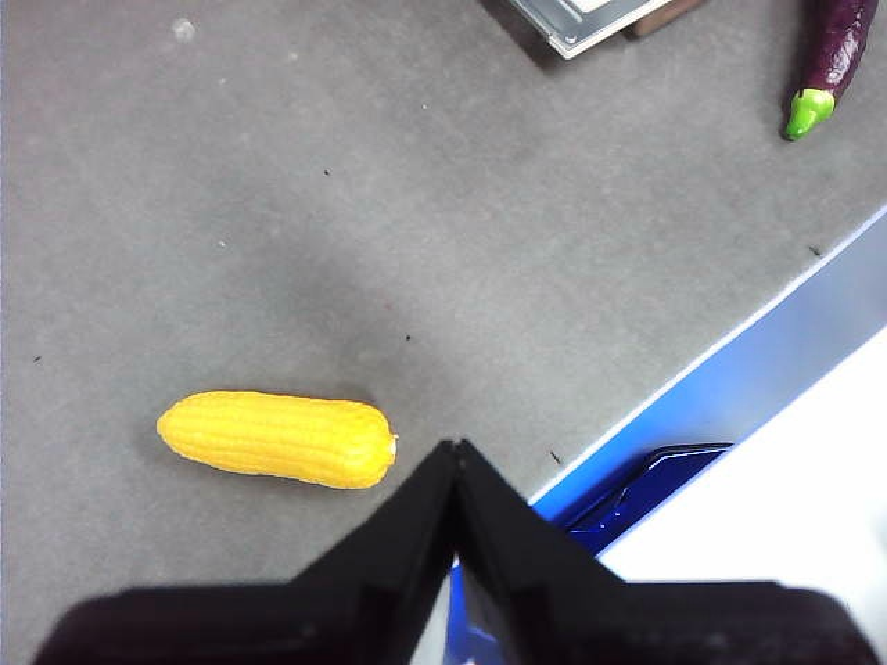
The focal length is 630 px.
Is the width of the yellow corn cob above 10 centimetres?

no

The yellow corn cob — real length? Use centimetres.

13.4 centimetres

The yellow corn cob and the table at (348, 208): which one is nearer to the camera?

the yellow corn cob

